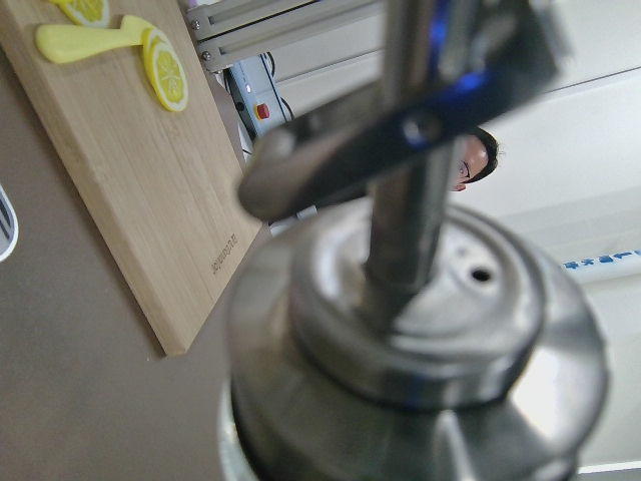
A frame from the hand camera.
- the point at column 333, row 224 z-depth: 0.125 meters
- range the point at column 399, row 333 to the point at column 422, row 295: 0.013 meters
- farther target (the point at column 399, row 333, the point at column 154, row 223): the point at column 154, row 223
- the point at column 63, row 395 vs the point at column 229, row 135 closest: the point at column 63, row 395
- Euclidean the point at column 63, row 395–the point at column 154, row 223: 0.134 meters
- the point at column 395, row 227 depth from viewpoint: 0.100 meters
